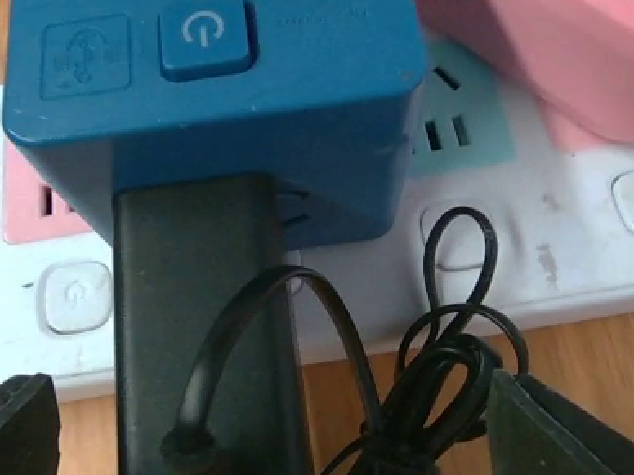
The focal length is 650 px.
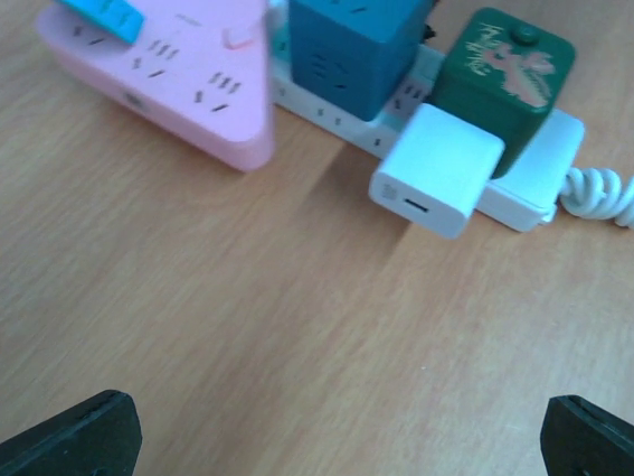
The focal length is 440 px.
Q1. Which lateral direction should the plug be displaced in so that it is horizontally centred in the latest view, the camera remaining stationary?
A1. left

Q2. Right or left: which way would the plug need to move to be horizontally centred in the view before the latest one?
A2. right

